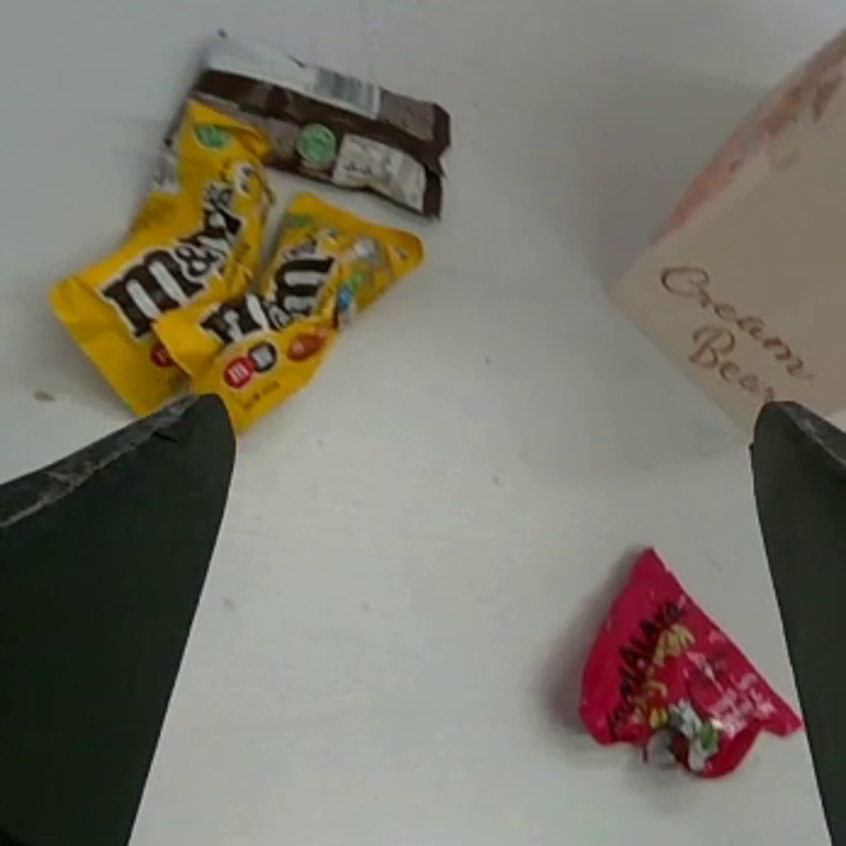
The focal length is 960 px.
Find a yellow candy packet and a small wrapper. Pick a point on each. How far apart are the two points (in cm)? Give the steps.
Yellow candy packet: pixel (224, 292), depth ≈ 37.2 cm
Small wrapper: pixel (681, 674), depth ≈ 40.7 cm
Gap in the image plane ≈ 24.5 cm
Depth gap = 40.7 − 37.2 = 3.5 cm
Total distance = √(gap in the image plane² + depth gap²) = √(24.5² + 3.5²) = 24.7 cm
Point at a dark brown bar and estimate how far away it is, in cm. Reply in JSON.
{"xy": [326, 127], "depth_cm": 42.7}
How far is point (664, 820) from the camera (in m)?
0.404
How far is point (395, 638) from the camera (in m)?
0.382
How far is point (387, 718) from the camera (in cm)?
37.0
